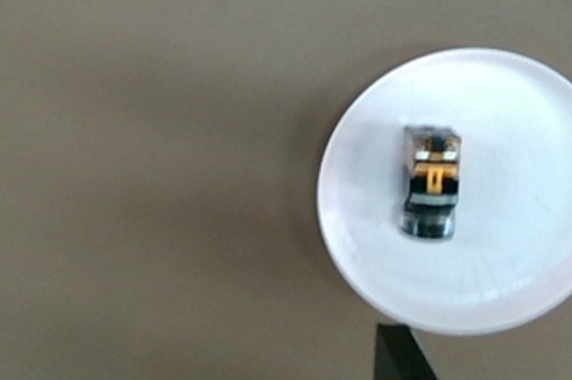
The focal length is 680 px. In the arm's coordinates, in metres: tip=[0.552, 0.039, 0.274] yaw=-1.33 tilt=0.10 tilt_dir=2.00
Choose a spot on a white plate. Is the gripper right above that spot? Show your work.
White plate: pixel (539, 166)
Going straight down, the gripper lands at: (248, 126)
Offset right in the picture ≈ 0.189 m
Offset up in the picture ≈ -0.026 m
Picture right, in the arm's axes = (cos(yaw), sin(yaw)) = (cos(-1.33), sin(-1.33)) = (0.238, -0.971)
Picture up, in the arm's axes = (-sin(yaw), cos(yaw)) = (0.971, 0.238)
Move = offset right × picture right + offset up × picture up = 0.189 × (0.238, -0.971) + (-0.026) × (0.971, 0.238) = (0.020, -0.190) m
New position = tip + move = (0.552, 0.039) + (0.020, -0.190) = (0.572, -0.151) m
Distance to move = √(0.020² + (-0.190)²) = 0.191 m
Lined up (within 0.02 m)? 0.191 ≥ 0.02, so no
